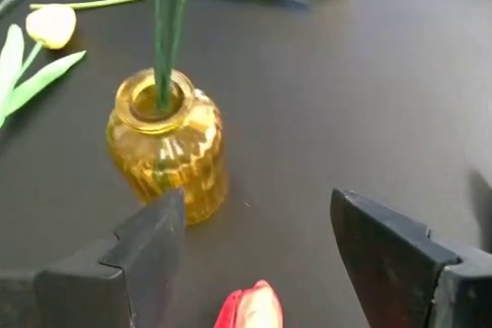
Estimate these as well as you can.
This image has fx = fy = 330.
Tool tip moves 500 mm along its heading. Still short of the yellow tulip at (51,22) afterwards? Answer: No.
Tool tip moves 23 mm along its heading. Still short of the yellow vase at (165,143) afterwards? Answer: Yes.
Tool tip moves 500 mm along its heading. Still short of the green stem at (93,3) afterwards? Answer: No.
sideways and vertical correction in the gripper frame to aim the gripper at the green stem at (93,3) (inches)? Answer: Left: 6.1 in, then up: 2.9 in.
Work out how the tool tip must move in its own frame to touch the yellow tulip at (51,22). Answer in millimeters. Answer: Left: 173 mm, then up: 55 mm, then forward: 212 mm.
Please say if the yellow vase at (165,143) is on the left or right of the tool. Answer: Left.
